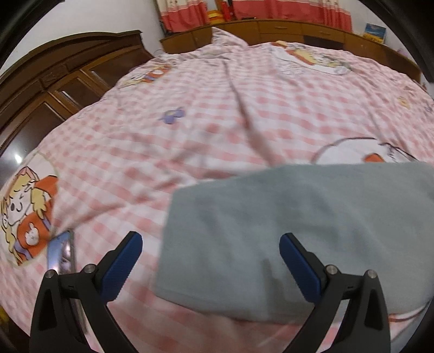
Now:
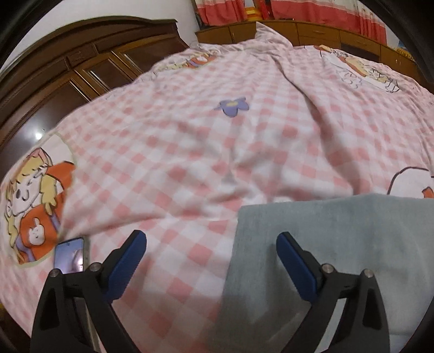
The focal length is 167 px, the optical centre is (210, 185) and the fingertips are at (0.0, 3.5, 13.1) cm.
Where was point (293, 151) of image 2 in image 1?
[216, 143]
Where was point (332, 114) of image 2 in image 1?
[254, 106]
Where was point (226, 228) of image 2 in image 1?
[163, 205]
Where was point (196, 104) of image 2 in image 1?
[147, 117]
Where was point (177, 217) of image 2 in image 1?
[132, 203]
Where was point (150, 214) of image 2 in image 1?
[115, 204]
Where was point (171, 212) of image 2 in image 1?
[128, 200]
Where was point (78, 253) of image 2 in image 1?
[66, 242]
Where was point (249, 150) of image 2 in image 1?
[180, 148]
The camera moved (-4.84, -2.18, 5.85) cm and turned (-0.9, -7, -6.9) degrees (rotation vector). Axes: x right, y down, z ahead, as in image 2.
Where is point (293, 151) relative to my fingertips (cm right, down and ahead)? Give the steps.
In image 1: (216, 143)
Lens distortion: too large to triangulate
Estimated depth ≈ 16.1 cm
Right of the camera ≈ 9.0 cm
Down from the camera ≈ -3.7 cm
From the fingertips = (right, down, depth) − fingertips = (9.0, -3.7, 16.1) − (0.0, 3.5, 13.1) = (9.0, -7.2, 3.0) cm
If I closed now, would that point be between the fingertips? no
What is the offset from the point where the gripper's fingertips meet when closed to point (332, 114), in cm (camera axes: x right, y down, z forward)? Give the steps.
In image 1: (254, 106)
Lens distortion: too large to triangulate
Estimated depth ≈ 16.3 cm
Right of the camera ≈ 16.4 cm
Down from the camera ≈ -9.6 cm
From the fingertips = (right, down, depth) − fingertips = (16.4, -9.6, 16.3) − (0.0, 3.5, 13.1) = (16.4, -13.1, 3.2) cm
If I closed now, would that point be between the fingertips? no
